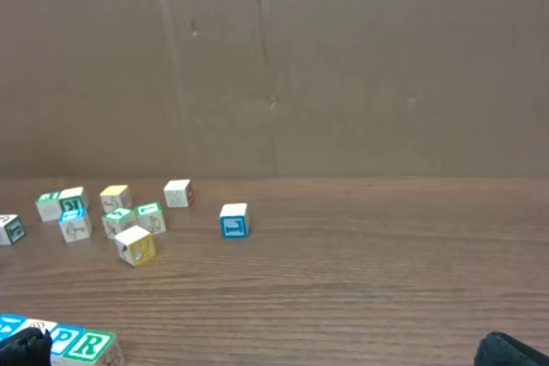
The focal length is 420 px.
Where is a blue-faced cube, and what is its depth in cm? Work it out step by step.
Location: (235, 220)
Edge pixels: (235, 204), (235, 237)
Span in the image = 237 - 204 = 33 px
Physical span ≈ 3.8 cm
Distance = focal length * physical span / span in the image = 420 * 3.8 / 33 = 48.4 cm
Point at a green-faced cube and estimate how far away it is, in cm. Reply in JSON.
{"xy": [4, 230], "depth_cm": 53.0}
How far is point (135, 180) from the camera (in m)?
0.709
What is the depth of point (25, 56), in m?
0.681
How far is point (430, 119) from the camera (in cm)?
56.5
